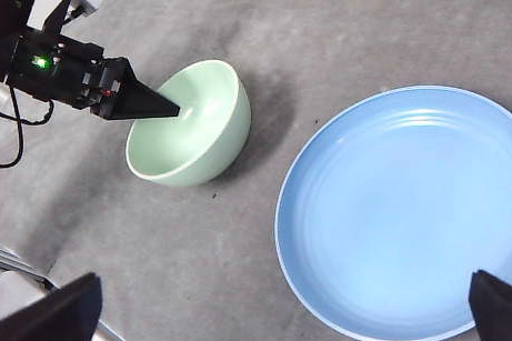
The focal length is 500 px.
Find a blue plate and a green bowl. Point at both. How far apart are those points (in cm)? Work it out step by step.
Blue plate: at (415, 214), depth ≈ 37.0 cm
Green bowl: at (193, 124), depth ≈ 52.5 cm
Gap across the image ≈ 20.8 cm
Depth gap = 52.5 - 37.0 = 15.5 cm
Total distance = √(gap across the image² + depth gap²) = √(20.8² + 15.5²) = 25.9 cm
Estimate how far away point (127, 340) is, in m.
0.447
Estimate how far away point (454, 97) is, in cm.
38.0
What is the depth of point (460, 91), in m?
0.376
